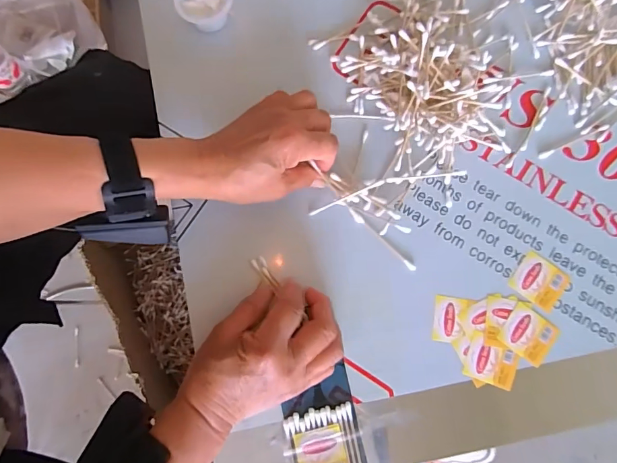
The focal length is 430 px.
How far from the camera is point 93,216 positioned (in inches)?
13.21

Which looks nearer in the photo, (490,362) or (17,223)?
(17,223)

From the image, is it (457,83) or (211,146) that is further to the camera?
(457,83)

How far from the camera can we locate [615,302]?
378 mm

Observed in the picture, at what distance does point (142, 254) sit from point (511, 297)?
64.7 cm

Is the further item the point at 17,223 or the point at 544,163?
the point at 544,163

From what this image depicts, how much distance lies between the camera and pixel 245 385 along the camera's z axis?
0.314 meters

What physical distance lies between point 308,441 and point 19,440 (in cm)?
26.6

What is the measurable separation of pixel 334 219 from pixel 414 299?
0.101 meters

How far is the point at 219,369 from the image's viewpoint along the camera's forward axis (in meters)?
0.313

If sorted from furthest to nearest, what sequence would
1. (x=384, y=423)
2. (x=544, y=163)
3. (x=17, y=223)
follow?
1. (x=544, y=163)
2. (x=384, y=423)
3. (x=17, y=223)

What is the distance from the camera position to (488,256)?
0.386 meters

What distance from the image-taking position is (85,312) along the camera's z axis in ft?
2.688

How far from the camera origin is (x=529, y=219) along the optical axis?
1.286ft

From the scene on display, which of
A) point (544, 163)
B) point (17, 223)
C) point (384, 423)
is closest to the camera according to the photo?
point (17, 223)

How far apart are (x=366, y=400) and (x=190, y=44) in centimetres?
38.3

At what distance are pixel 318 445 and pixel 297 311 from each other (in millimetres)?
117

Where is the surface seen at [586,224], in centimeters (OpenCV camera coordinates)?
(25.5, -0.6, 39.1)

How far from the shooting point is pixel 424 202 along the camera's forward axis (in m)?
0.396

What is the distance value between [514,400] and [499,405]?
1.5cm

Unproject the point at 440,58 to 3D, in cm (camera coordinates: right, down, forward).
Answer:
(11.6, -15.3, 37.7)

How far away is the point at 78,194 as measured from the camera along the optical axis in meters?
0.293

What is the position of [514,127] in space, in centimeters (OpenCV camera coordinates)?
(19.6, -9.9, 40.6)
